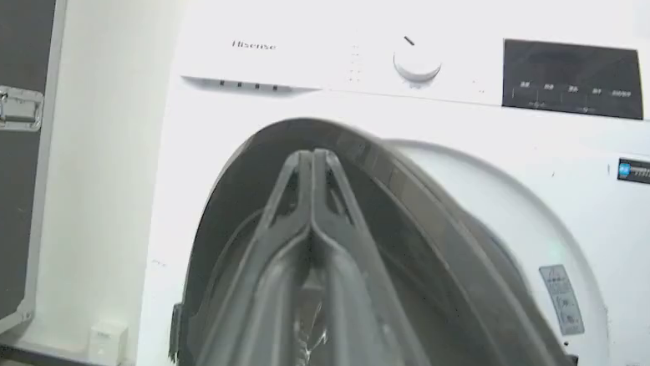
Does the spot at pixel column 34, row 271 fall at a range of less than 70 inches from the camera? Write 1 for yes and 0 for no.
1
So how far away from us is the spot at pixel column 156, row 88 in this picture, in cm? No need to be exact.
about 107 centimetres
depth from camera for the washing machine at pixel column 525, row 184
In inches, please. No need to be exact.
about 18 inches
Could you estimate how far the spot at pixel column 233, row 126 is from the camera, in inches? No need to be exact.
about 19 inches
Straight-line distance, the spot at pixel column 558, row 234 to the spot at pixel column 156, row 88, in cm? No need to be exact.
about 98 centimetres
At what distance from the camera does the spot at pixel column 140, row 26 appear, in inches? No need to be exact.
about 42 inches
